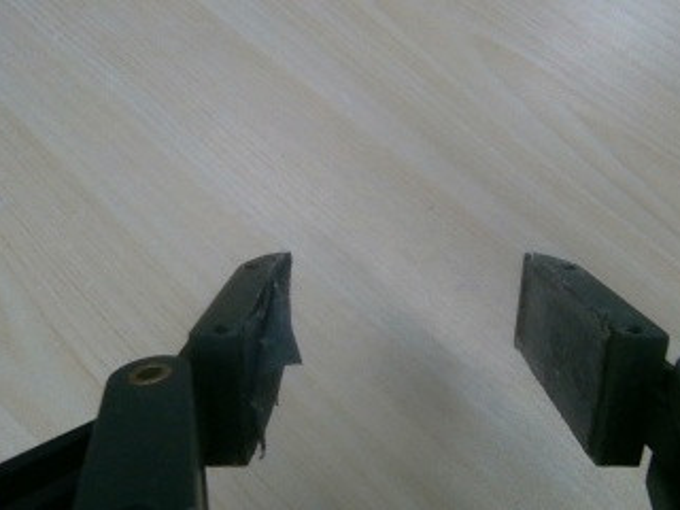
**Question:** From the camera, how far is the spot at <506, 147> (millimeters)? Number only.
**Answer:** 163

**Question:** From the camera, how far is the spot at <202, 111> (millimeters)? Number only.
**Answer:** 172

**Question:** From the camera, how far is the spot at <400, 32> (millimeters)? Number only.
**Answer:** 179

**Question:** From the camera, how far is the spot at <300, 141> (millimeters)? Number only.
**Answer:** 167

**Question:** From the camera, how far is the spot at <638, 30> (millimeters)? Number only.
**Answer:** 174

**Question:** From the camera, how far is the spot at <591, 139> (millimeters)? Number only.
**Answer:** 162

